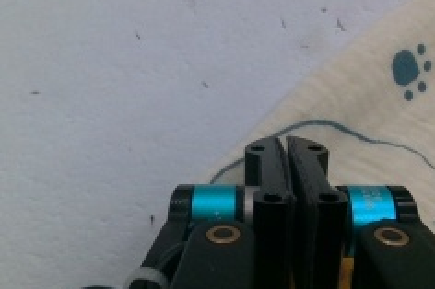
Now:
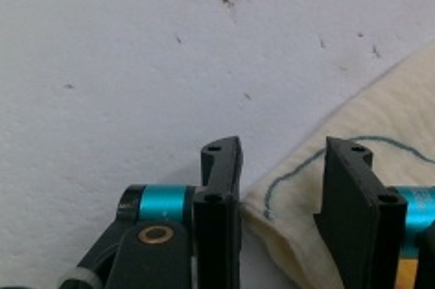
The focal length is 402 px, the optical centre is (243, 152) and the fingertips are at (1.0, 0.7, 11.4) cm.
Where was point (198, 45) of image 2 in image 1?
[157, 39]
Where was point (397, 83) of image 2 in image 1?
[349, 61]
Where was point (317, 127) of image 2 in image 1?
[272, 109]
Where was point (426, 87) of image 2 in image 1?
[377, 64]
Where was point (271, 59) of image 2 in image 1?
[230, 45]
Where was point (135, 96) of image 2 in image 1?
[96, 96]
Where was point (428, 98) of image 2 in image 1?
[377, 76]
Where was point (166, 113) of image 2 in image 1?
[126, 108]
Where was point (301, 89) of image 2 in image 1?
[260, 71]
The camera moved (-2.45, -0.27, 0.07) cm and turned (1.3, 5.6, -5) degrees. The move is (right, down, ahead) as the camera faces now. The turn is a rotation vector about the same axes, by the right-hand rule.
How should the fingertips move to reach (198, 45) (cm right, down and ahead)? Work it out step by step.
In image 1: (157, 39)
Lens distortion: small
Corrected for the turn = (157, 39) rotated by (-1.3, -5.6, 5) degrees = (126, 37)
Parallax in x = 126 - 198 = -72 px
Pixels from centre = 126 - 243 = -117 px
Depth = (focal length * move right - pixels from centre * move ahead) / parallax = (402 * (-2.45) - (-117) * 0.07) / (-72) = (-984.9 - (-8.19)) / (-72) = -976.71 / (-72) = 13.6 cm
Right of the camera = (x - centre x) * depth / focal length = (198 - 243) * 13.6 / 402 = -1.5 cm
Down from the camera = (y - centre y) * depth / focal length = (45 - 152) * 13.6 / 402 = -3.6 cm
Offset = (right, down, depth) - fingertips = (-1.5, -3.6, 13.6) - (1.0, 0.7, 11.4) = (-2.5, -4.3, 2.2) cm
Between the fingers? no
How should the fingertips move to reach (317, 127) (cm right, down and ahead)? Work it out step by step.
In image 1: (272, 109)
Lens distortion: small
Corrected for the turn = (272, 109) rotated by (-1.3, -5.6, 5) degrees = (236, 119)
Parallax in x = 236 - 317 = -81 px
Pixels from centre = 236 - 243 = -7 px
Depth = (focal length * move right - pixels from centre * move ahead) / parallax = (402 * (-2.45) - (-7) * 0.07) / (-81) = (-984.9 - (-0.49)) / (-81) = -984.41 / (-81) = 12.2 cm
Right of the camera = (x - centre x) * depth / focal length = (317 - 243) * 12.2 / 402 = 2.2 cm
Down from the camera = (y - centre y) * depth / focal length = (127 - 152) * 12.2 / 402 = -0.8 cm
Offset = (right, down, depth) - fingertips = (2.2, -0.8, 12.2) - (1.0, 0.7, 11.4) = (1.2, -1.5, 0.8) cm
Between the fingers? maybe
